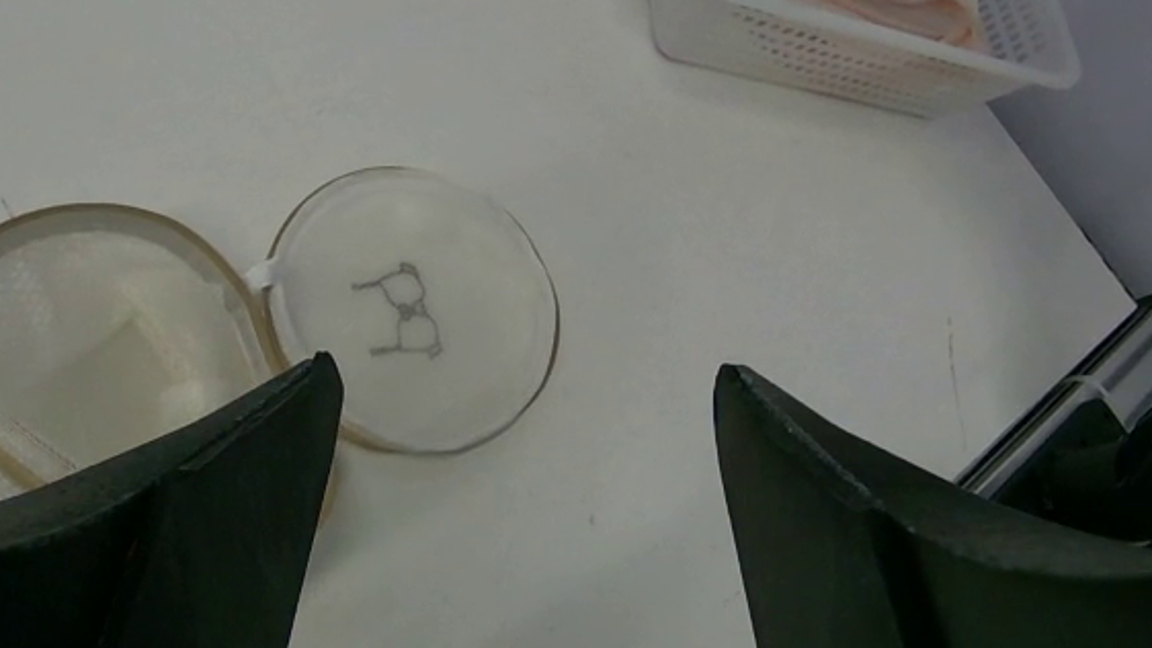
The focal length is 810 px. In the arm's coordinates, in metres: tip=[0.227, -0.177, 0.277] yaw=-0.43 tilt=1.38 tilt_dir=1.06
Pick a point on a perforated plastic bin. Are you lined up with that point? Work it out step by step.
Perforated plastic bin: pixel (712, 21)
Spot straight below the gripper: (329, 567)
Offset right in the picture: about 0.188 m
Offset up in the picture: about 0.343 m
Picture right, in the arm's axes = (cos(yaw), sin(yaw)) = (cos(-0.43), sin(-0.43)) = (0.909, -0.417)
Picture up, in the arm's axes = (-sin(yaw), cos(yaw)) = (0.417, 0.909)
Move = offset right * picture right + offset up * picture up = 0.188 * (0.909, -0.417) + 0.343 * (0.417, 0.909) = (0.314, 0.233) m
Goal = tip + move = (0.227, -0.177) + (0.314, 0.233) = (0.541, 0.056) m
Length of the move = sqrt(0.314^2 + 0.233^2) = 0.391 m
Lined up (within 0.02 m)? 0.391 >= 0.02, so no
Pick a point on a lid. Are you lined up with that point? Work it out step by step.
Lid: pixel (402, 275)
Spot straight below the gripper: (329, 567)
Offset right in the picture: about 0.019 m
Offset up in the picture: about 0.154 m
Picture right, in the arm's axes = (cos(yaw), sin(yaw)) = (cos(-0.43), sin(-0.43)) = (0.909, -0.417)
Picture up, in the arm's axes = (-sin(yaw), cos(yaw)) = (0.417, 0.909)
Move = offset right * picture right + offset up * picture up = 0.019 * (0.909, -0.417) + 0.154 * (0.417, 0.909) = (0.081, 0.132) m
Goal = tip + move = (0.227, -0.177) + (0.081, 0.132) = (0.308, -0.045) m
Length of the move = sqrt(0.081^2 + 0.132^2) = 0.155 m
Lined up (within 0.02 m)? 0.155 >= 0.02, so no
